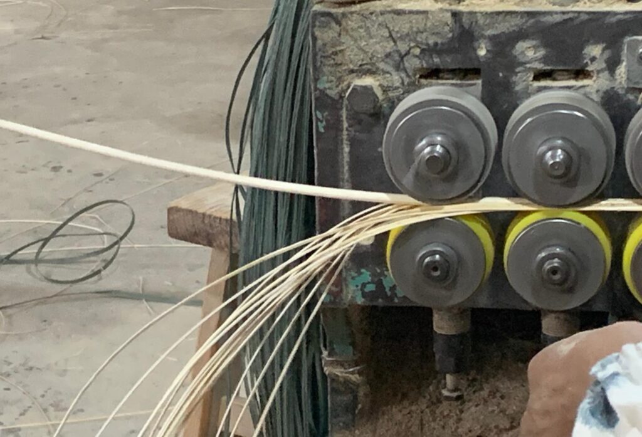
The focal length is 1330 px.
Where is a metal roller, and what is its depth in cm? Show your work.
Location: (558, 148)
Endpoints: (539, 203), (578, 93)
Apparent size = sqrt((578 - 539)^2 + (203 - 93)^2) = 117 px
True size ≈ 7.9 cm
Distance = focal length * true size / apparent size = 1330 * 7.9 / 117 = 89.8 cm
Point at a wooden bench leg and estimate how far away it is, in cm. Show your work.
Location: (205, 332)
Endpoints: (198, 436), (219, 250)
Apparent size = sqrt((219 - 198)^2 + (436 - 250)^2) = 187 px
True size ≈ 18.7 cm
Distance = focal length * true size / apparent size = 1330 * 18.7 / 187 = 133.0 cm
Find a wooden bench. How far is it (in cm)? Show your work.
Location: (215, 236)
Endpoints: (204, 189), (213, 434)
Apparent size = sqrt((213 - 204)^2 + (434 - 189)^2) = 245 px
True size ≈ 23.2 cm
Distance = focal length * true size / apparent size = 1330 * 23.2 / 245 = 125.9 cm
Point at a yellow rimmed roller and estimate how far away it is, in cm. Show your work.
Location: (442, 259)
Endpoints: (392, 273), (493, 244)
Apparent size = sqrt((493 - 392)^2 + (273 - 244)^2) = 105 px
True size ≈ 7.5 cm
Distance = focal length * true size / apparent size = 1330 * 7.5 / 105 = 95.0 cm
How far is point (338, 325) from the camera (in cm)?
106.0
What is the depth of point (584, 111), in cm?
89.5
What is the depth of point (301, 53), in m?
1.047
